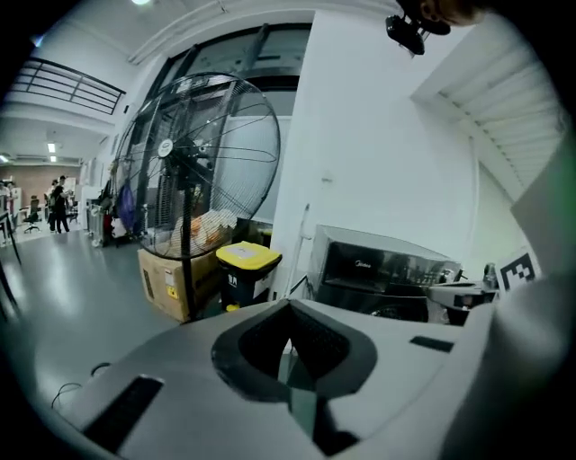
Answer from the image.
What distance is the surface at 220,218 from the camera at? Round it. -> 1.19 m.
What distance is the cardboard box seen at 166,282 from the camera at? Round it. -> 0.74 m.
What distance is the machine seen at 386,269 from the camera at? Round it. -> 0.35 m.
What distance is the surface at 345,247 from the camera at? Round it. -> 0.37 m.
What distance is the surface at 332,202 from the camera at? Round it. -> 1.07 m.
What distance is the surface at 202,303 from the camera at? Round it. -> 1.00 m.
